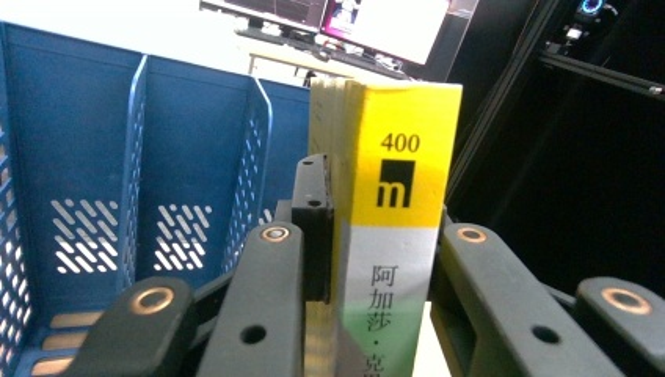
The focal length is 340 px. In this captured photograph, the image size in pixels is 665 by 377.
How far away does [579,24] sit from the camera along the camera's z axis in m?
1.245

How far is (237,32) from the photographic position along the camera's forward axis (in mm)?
1651

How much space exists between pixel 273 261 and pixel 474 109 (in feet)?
5.749

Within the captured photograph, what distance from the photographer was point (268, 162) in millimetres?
335

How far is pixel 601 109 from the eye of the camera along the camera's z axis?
1.199 metres

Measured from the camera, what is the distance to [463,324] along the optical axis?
0.074 meters

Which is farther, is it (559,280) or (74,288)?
(559,280)

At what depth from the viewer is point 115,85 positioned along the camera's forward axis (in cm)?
26.2

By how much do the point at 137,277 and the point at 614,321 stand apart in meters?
0.394

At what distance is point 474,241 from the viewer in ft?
0.251

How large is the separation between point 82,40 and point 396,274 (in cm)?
28.3

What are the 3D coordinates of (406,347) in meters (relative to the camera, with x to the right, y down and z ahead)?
(0.018, 0.038, 0.080)

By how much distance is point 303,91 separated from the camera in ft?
1.003

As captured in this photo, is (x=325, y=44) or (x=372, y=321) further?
(x=325, y=44)

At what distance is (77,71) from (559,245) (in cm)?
156.7

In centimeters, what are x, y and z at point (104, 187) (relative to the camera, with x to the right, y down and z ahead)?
(-19.9, 0.0, 29.6)

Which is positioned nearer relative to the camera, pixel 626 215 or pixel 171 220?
pixel 171 220
